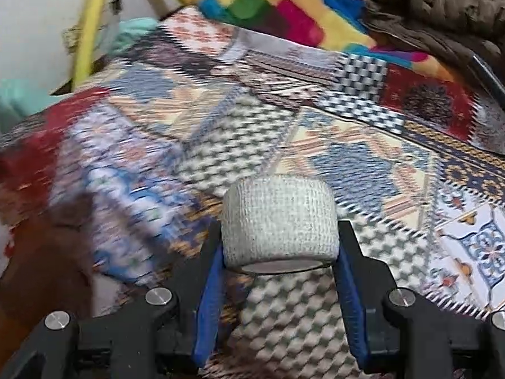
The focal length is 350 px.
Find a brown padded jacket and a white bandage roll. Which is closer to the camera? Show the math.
Brown padded jacket: pixel (445, 14), depth ≈ 62.7 cm
White bandage roll: pixel (279, 223), depth ≈ 9.1 cm
Comparison: 9.1 < 62.7
Closer: white bandage roll
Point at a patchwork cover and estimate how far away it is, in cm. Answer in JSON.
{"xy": [204, 105], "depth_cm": 51.8}
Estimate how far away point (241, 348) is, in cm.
37.4
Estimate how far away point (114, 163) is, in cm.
38.8
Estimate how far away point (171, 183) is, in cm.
41.8
